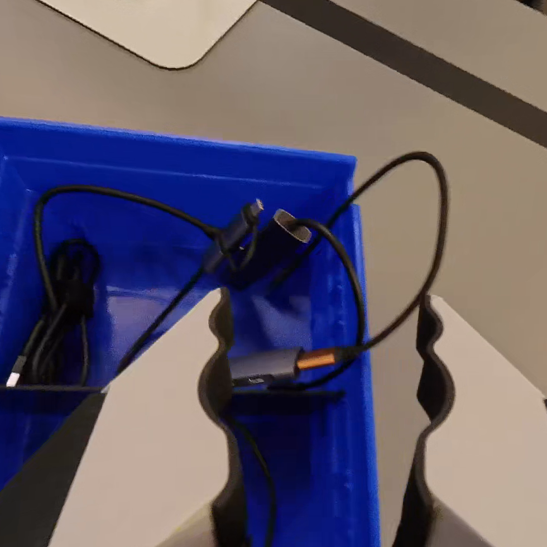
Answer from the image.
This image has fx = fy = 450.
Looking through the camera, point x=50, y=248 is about 331 mm away.
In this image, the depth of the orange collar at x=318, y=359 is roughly 229 mm.
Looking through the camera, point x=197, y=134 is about 419 mm away.
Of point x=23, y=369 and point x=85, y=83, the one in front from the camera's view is point x=23, y=369.
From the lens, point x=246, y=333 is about 334 mm away.
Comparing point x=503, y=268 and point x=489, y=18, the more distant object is point x=489, y=18.
